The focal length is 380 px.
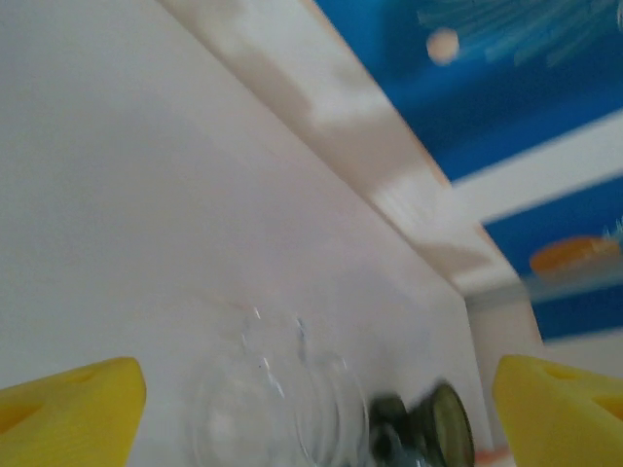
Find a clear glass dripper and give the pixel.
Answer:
[263, 398]

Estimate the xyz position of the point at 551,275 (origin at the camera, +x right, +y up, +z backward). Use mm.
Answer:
(523, -94, -829)

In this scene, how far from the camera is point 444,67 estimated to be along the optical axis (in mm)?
473

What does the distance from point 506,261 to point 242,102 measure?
2.095 ft

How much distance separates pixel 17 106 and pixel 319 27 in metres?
0.317

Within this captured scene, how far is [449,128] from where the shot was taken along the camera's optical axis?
54.6 cm

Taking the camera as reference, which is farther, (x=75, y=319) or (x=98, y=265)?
(x=98, y=265)

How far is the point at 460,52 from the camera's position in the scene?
45.8 centimetres

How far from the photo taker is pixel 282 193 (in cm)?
46.3

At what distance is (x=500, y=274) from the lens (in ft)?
2.776

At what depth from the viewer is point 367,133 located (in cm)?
55.5

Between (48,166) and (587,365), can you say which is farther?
(587,365)

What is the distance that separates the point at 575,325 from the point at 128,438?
3.015 feet

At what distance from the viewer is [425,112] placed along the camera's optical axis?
0.525 meters

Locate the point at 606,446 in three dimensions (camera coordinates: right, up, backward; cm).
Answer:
(4.6, -3.3, -6.0)

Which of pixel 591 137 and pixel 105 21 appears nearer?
pixel 105 21

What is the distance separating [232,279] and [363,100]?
12.18 inches

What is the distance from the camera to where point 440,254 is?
31.15 inches
